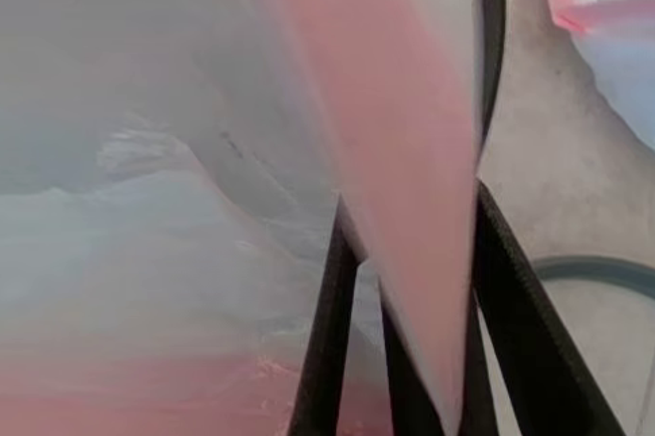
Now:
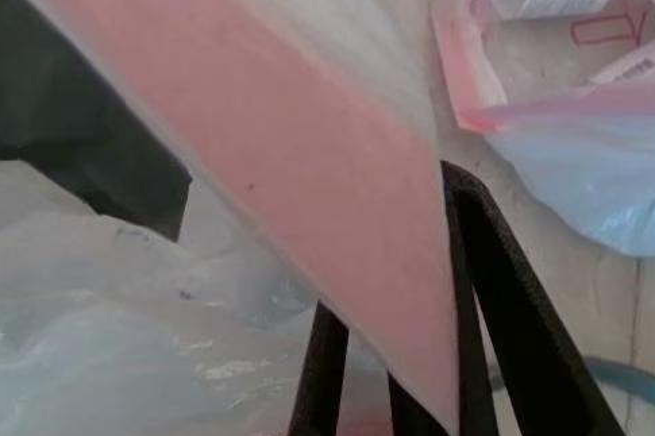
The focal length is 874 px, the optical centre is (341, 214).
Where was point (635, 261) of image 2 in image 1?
out of view
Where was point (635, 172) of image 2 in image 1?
out of view
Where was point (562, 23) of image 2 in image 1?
out of view
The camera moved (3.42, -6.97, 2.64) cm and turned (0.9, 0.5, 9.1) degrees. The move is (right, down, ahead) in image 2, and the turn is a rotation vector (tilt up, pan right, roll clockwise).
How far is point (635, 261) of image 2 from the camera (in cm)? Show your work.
Same point in image 1: out of view, so can't triangulate
Depth ~ 50.9 cm
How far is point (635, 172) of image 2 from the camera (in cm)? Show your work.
Same point in image 1: out of view, so can't triangulate
Depth ~ 40.8 cm
